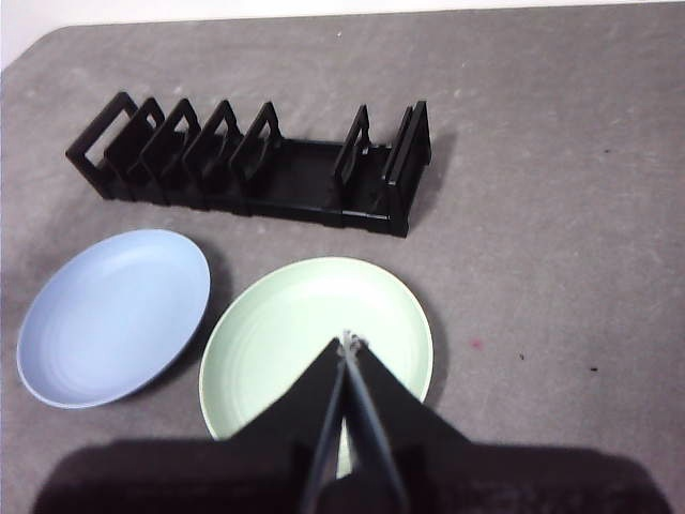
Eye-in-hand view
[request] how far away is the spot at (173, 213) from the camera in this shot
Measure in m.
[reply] Roughly 0.580m.
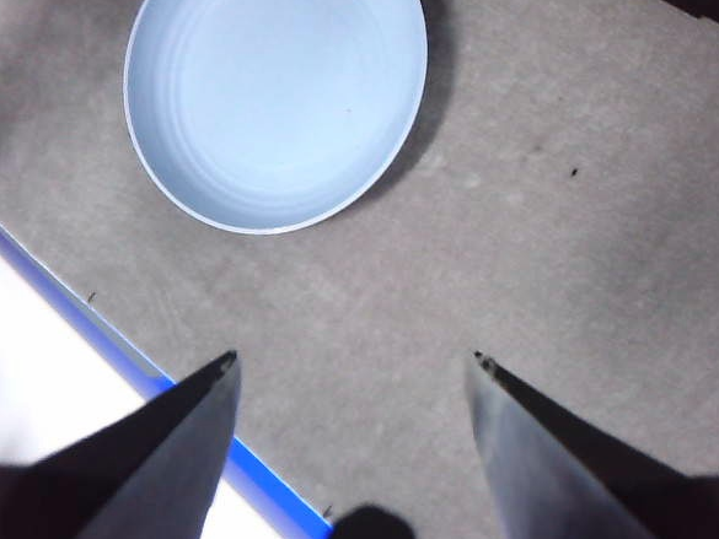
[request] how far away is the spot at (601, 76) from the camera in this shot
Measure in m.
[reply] Roughly 0.304m.
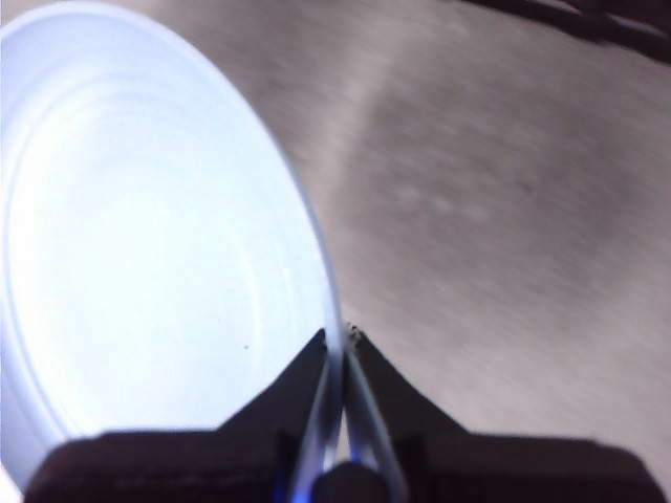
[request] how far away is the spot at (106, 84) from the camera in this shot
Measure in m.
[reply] Roughly 0.163m.
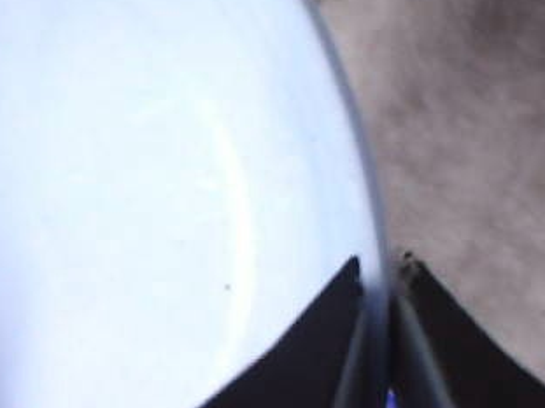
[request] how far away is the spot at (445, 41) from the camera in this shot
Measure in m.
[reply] Roughly 0.348m.
